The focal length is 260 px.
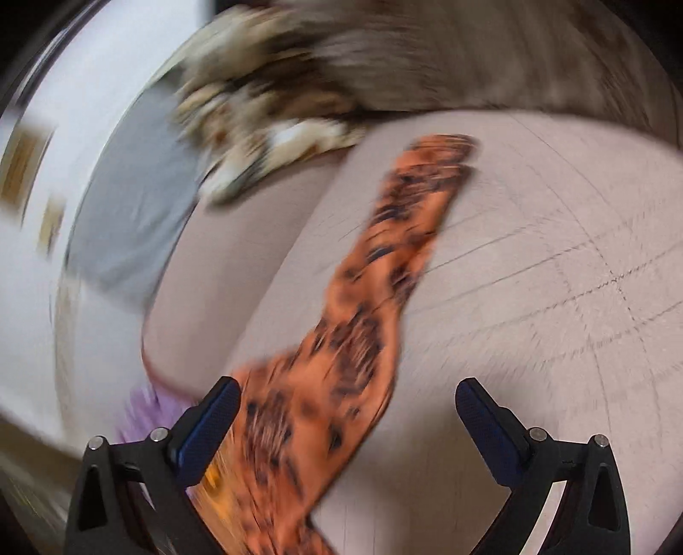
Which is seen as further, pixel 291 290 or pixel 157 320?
pixel 157 320

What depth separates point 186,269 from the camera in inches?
19.30

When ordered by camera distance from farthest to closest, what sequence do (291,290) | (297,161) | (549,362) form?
(297,161) > (291,290) > (549,362)

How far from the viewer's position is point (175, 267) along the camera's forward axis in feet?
1.641

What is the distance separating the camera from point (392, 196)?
0.793ft

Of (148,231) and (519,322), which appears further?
(148,231)

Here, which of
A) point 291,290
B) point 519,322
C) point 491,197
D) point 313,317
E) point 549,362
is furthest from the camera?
point 291,290

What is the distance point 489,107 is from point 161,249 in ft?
2.407

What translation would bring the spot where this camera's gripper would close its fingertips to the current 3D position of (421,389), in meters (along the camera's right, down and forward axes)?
(0.054, 0.028, 0.047)

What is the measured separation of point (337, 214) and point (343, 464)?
0.323 m

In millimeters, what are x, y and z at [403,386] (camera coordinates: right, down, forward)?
(44, 66, 189)

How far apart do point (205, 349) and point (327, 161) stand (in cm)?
48.8

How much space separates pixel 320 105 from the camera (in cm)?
42.2

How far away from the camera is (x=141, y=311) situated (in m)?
0.689

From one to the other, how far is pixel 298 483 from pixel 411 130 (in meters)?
0.451

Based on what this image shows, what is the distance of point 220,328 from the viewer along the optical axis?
1.732 feet

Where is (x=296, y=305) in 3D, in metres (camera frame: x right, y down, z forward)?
(-0.068, 0.008, 0.362)

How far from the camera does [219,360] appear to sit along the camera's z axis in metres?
0.551

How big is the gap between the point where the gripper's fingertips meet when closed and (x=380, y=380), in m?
0.076

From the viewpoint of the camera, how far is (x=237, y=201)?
46.2cm

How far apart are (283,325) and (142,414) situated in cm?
55.1

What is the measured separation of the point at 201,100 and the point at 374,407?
0.662 m

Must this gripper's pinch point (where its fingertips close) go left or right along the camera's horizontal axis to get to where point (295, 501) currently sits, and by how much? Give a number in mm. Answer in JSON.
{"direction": "left", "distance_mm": 48}

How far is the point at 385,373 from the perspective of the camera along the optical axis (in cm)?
19.6

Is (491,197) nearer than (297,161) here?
Yes

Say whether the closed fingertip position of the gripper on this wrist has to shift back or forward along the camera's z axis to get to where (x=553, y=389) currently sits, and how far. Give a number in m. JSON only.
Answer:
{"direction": "back", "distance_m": 0.020}

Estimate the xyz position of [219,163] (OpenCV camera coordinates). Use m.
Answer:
(-0.251, -0.271, 0.426)
